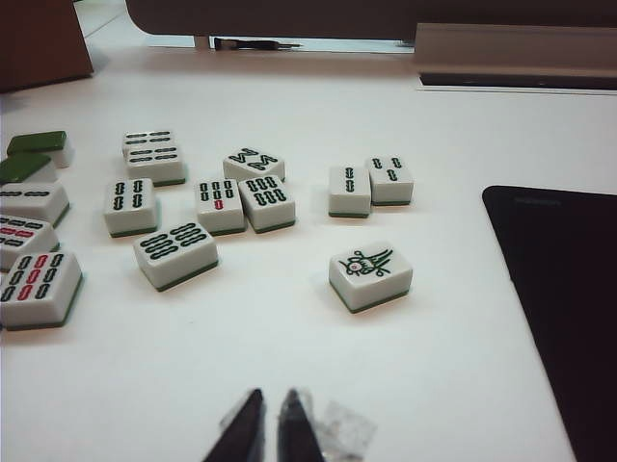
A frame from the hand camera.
Judging from the image, how far is the surface at (444, 324) from the surface at (462, 268)? Answer: Approximately 2.2 inches
Judging from the image, how far is the surface at (119, 385) from the surface at (450, 390)? Answer: Approximately 6.7 inches
Judging from the image, how far is the surface at (219, 229) from the surface at (576, 248)? Answer: Approximately 10.2 inches
Need the camera-distance difference: the surface at (444, 324) minus the surface at (119, 385). Answer: Approximately 1.4 inches
Please tell me the depth of the surface at (462, 268) as seen from the camera. Answer: Approximately 11.9 inches
The surface at (450, 390) — depth? Answer: Approximately 8.9 inches
Tell me how far into the scene the surface at (178, 267) sits, measured from the camera. Answer: Approximately 10.9 inches
Tell me how far into the scene the surface at (576, 248) sits, measured from the camera. Answer: Approximately 12.5 inches
